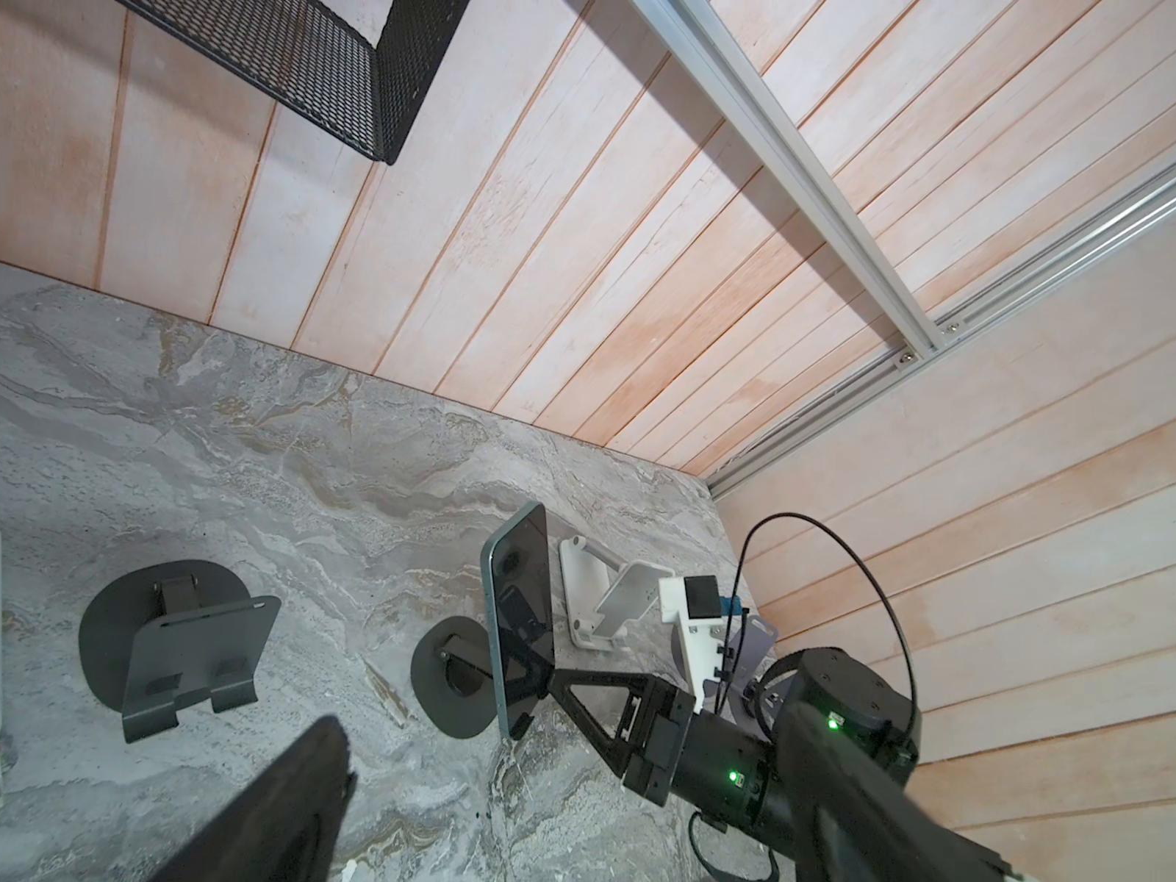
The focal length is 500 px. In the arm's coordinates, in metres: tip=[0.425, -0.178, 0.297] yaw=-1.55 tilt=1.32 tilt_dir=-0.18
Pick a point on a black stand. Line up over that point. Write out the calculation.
Black stand: at (174, 629)
Where the gripper would land: below the image
Error right in the image ≈ -0.071 m
Error up in the image ≈ 0.079 m
Image right, in the arm's axes = (cos(yaw), sin(yaw)) = (cos(-1.55), sin(-1.55)) = (0.021, -1.000)
Image up, in the arm's axes = (-sin(yaw), cos(yaw)) = (1.000, 0.021)
Move = error right × image right + error up × image up = -0.071 × (0.021, -1.000) + 0.079 × (1.000, 0.021) = (0.078, 0.073) m
Target = tip + move = (0.425, -0.178) + (0.078, 0.073) = (0.503, -0.105) m
Length of the move = √(0.078² + 0.073²) = 0.107 m
Already lined up (within 0.02 m)? 0.107 ≥ 0.02, so no
